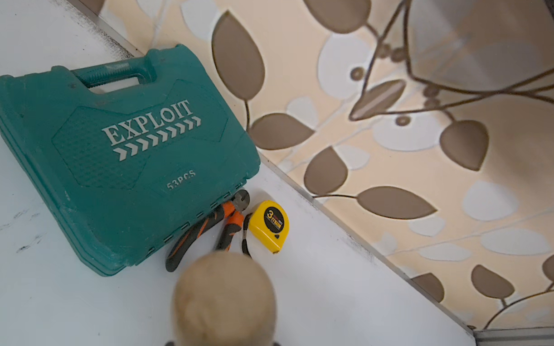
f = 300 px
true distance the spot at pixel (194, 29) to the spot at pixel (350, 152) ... 28 centimeters
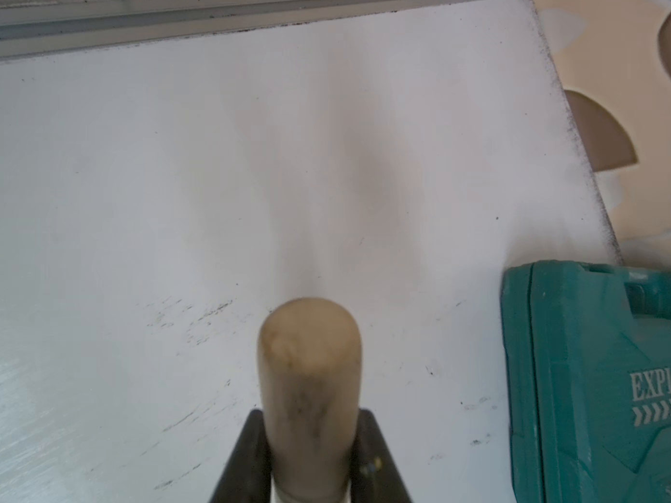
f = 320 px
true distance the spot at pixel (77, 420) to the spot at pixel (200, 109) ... 17 centimeters
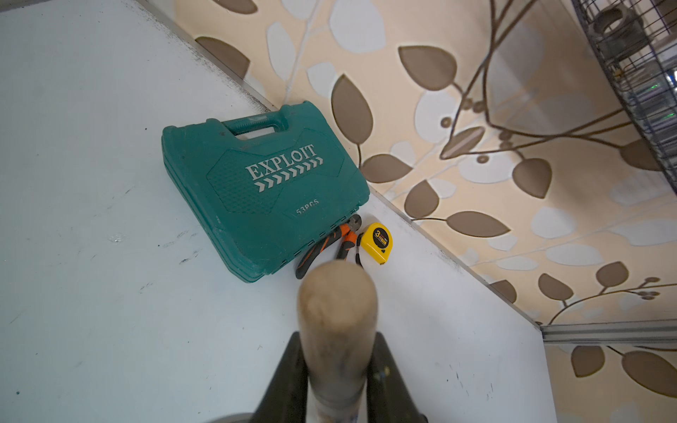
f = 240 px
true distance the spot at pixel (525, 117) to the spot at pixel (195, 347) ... 49 centimeters
